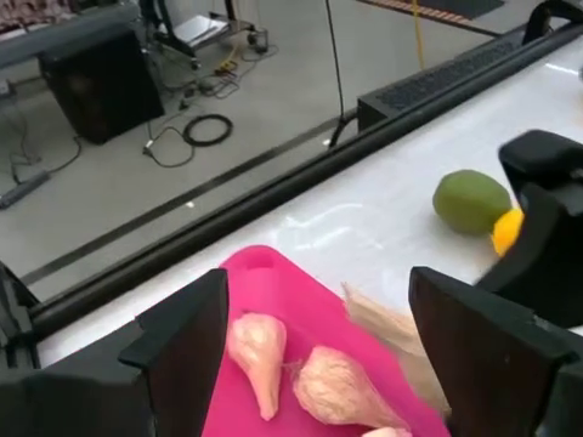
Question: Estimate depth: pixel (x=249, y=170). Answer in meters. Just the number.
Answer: 1.81

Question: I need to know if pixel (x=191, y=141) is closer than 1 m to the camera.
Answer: nope

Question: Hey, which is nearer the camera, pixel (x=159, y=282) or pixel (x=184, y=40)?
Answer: pixel (x=159, y=282)

